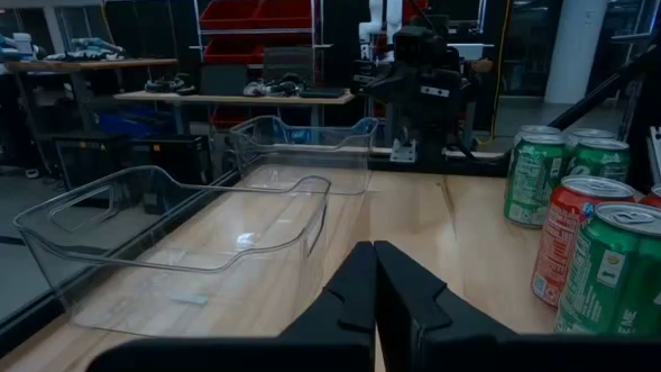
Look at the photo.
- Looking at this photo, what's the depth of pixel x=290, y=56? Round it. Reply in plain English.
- It's roughly 342 centimetres from the lens.
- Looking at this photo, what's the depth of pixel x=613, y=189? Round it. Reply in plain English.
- It's roughly 32 centimetres from the lens.
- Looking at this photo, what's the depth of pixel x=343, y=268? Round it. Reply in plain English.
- It's roughly 9 centimetres from the lens.
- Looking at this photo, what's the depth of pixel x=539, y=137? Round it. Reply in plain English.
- It's roughly 51 centimetres from the lens.
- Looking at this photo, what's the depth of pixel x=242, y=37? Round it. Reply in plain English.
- It's roughly 361 centimetres from the lens.
